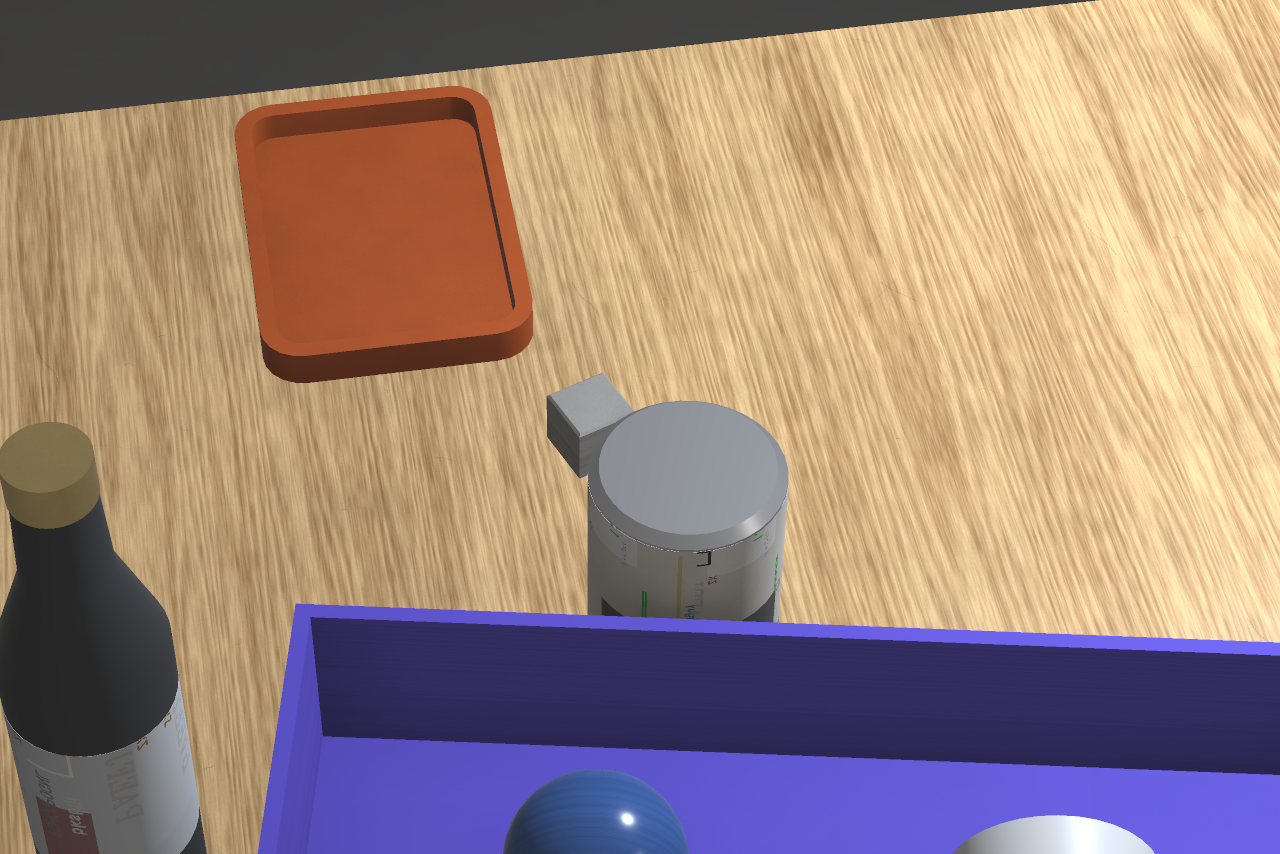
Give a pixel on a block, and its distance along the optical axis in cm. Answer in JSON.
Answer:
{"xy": [583, 418], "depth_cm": 123.8}

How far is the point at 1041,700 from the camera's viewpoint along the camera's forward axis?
1121 millimetres

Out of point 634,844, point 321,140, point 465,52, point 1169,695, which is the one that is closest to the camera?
point 634,844

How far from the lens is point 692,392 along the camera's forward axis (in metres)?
1.286

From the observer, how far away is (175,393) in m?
1.281

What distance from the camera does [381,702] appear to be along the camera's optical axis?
1138 mm

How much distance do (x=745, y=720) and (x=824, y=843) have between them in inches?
2.15

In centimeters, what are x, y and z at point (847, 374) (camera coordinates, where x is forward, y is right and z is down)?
(129.4, 8.9, -2.2)

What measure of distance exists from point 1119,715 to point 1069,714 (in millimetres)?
19

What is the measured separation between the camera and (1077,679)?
1.111 meters

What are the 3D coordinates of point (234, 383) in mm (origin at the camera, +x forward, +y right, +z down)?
(1286, -172, -19)

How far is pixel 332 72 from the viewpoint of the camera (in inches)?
103.68

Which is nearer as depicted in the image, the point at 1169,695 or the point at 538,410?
the point at 1169,695

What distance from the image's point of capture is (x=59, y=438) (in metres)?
0.950

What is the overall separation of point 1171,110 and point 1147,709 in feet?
1.281

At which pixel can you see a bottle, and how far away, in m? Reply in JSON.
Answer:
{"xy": [88, 668], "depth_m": 0.986}

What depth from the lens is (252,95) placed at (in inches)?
55.58

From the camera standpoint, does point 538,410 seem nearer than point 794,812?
No

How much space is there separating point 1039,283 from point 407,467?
29.5 cm
